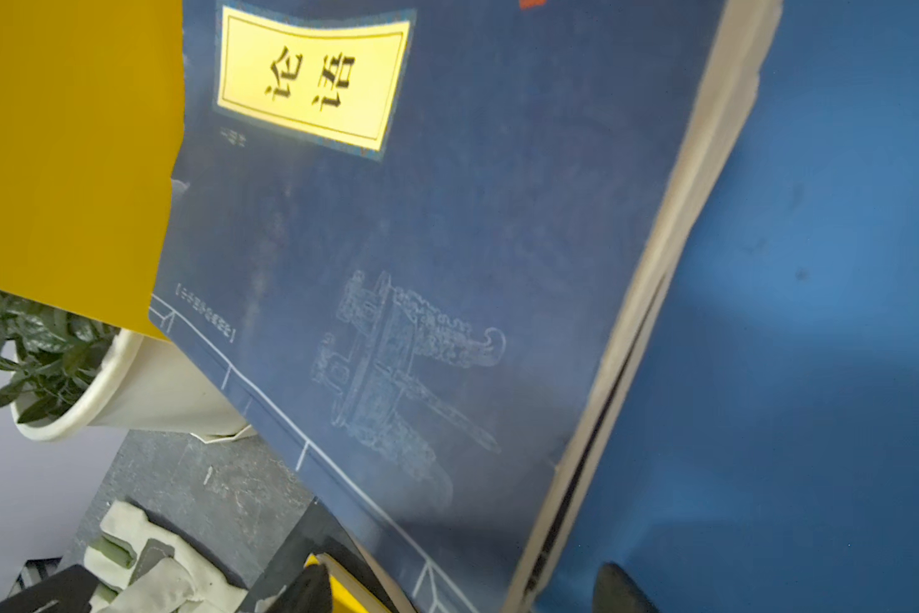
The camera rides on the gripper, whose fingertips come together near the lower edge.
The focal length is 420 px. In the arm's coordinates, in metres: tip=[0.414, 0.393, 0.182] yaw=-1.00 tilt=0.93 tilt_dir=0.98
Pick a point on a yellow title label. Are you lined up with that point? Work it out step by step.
Yellow title label: pixel (314, 79)
Where the gripper would land, going straight down: (453, 589)
Gap right in the picture ≈ -0.032 m
Gap up in the picture ≈ 0.132 m
Picture right, in the arm's axes = (cos(yaw), sin(yaw)) = (cos(-1.00), sin(-1.00)) = (0.540, -0.841)
Picture up, in the arm's axes = (-sin(yaw), cos(yaw)) = (0.841, 0.540)
Move = gap right * picture right + gap up * picture up = -0.032 * (0.540, -0.841) + 0.132 * (0.841, 0.540) = (0.094, 0.098) m
New position = tip + move = (0.414, 0.393) + (0.094, 0.098) = (0.508, 0.491) m
Length of the move = sqrt(0.094^2 + 0.098^2) = 0.136 m
Lined up (within 0.02 m)? 0.136 >= 0.02, so no
